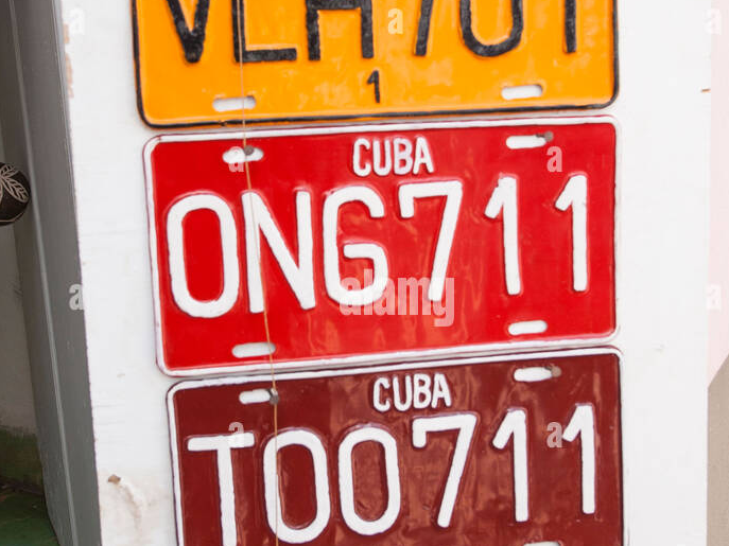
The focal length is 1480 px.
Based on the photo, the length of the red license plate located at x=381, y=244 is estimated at 30 centimeters.
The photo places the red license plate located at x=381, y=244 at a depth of 96 centimeters.
